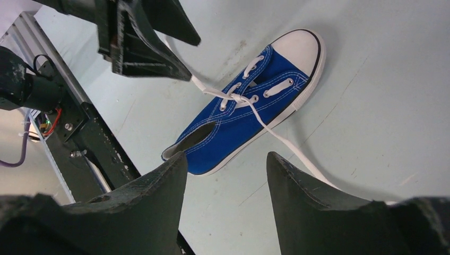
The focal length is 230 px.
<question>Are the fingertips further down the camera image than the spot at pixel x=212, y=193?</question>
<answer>No.</answer>
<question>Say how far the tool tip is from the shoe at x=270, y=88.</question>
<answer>Looks like 15.6 centimetres.</answer>
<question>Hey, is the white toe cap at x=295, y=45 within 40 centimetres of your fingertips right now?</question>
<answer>yes</answer>
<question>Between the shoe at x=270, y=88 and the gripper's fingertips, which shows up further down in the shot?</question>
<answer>In the shot, the gripper's fingertips appear further down.</answer>
